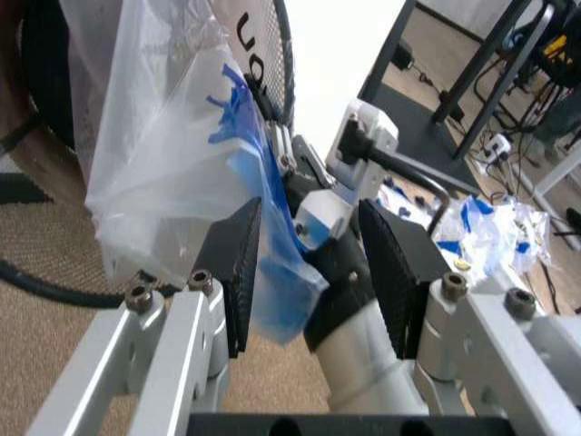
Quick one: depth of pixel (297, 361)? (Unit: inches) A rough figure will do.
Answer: 22in
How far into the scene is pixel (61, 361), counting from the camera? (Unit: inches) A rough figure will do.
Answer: 17in
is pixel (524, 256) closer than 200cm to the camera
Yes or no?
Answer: Yes
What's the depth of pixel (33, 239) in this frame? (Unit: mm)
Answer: 476mm
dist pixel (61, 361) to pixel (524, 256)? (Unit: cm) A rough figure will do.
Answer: 132cm
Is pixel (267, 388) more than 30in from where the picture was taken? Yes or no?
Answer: No
